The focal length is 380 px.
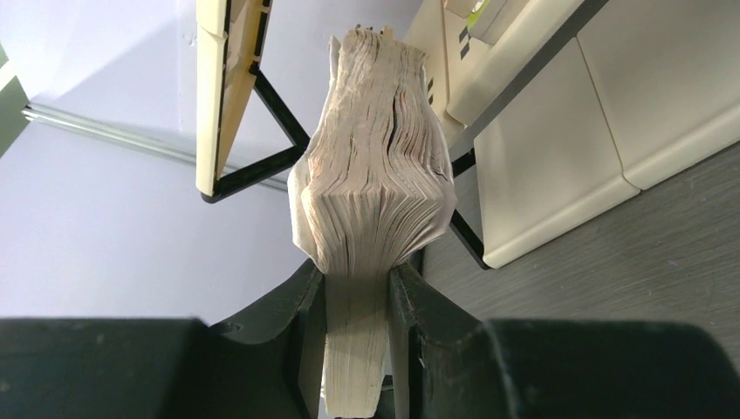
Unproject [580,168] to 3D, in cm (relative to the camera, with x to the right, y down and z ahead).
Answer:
(24.6, -5.3, 42.9)

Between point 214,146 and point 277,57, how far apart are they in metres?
0.407

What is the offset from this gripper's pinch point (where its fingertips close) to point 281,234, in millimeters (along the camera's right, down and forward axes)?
(-213, 34, 821)

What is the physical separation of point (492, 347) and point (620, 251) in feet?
1.404

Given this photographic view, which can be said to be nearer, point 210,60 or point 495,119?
point 210,60

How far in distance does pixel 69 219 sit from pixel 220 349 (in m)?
1.001

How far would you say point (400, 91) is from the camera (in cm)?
15.7

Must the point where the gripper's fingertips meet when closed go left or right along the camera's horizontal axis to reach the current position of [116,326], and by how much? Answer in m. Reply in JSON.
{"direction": "left", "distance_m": 0.020}

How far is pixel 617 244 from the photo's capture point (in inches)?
15.34

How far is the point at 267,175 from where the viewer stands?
1.701 ft

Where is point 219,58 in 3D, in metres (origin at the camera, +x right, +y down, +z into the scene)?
(-0.112, -0.119, 0.287)

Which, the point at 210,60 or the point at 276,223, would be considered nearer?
the point at 210,60

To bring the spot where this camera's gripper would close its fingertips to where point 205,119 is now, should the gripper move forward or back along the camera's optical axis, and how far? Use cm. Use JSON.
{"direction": "forward", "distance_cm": 19.9}

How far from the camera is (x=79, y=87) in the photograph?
0.830 metres

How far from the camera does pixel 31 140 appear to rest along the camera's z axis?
0.861 meters

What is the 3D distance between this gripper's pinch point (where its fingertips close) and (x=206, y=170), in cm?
32.3

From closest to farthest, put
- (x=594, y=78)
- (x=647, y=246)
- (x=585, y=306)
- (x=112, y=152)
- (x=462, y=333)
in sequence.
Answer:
(x=462, y=333) → (x=647, y=246) → (x=585, y=306) → (x=594, y=78) → (x=112, y=152)

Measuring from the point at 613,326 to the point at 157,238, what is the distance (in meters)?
0.970

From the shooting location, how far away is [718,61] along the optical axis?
0.318 m

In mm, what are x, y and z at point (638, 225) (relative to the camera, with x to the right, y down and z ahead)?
(273, 12, 374)

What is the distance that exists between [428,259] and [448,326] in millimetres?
719

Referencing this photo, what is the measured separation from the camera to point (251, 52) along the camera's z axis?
52.6 cm

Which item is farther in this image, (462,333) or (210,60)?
(210,60)

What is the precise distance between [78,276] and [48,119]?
1.272 ft

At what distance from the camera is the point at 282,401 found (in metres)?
0.064

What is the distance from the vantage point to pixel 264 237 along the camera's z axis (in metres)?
0.952

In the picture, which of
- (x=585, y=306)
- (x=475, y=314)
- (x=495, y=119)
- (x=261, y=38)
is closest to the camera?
(x=585, y=306)
